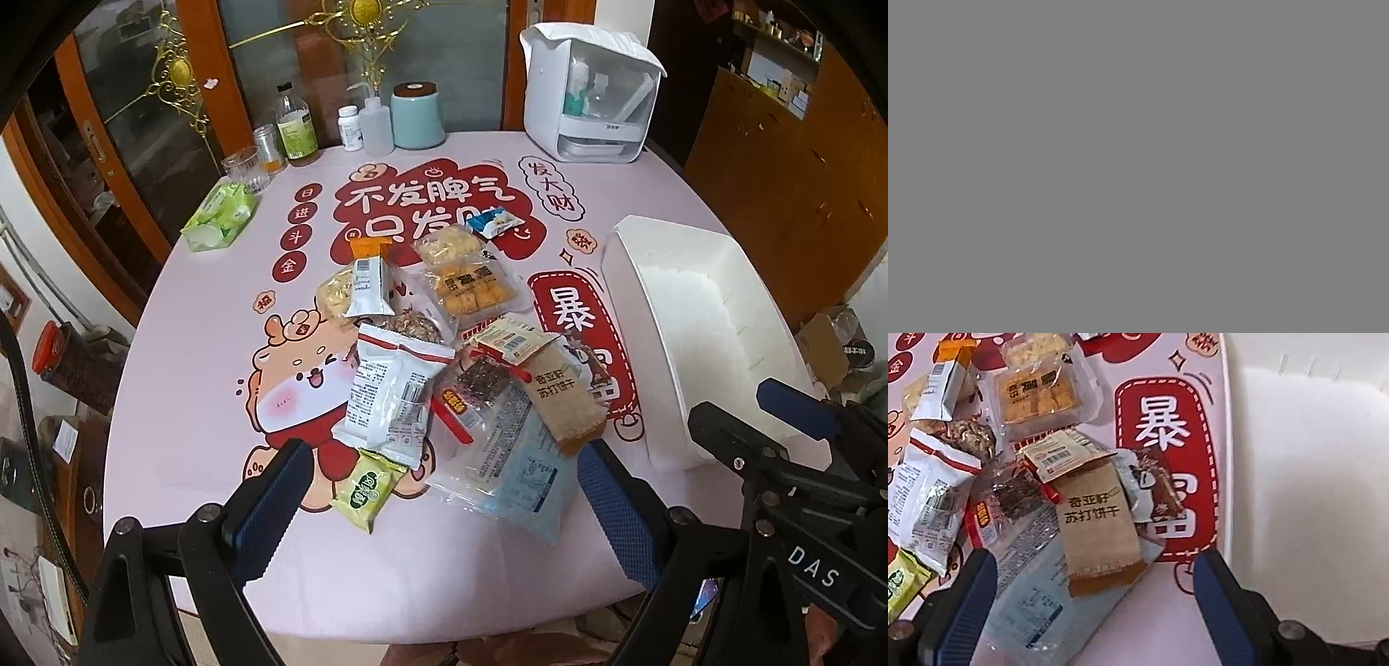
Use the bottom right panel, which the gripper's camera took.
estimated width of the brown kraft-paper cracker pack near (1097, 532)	59 millimetres
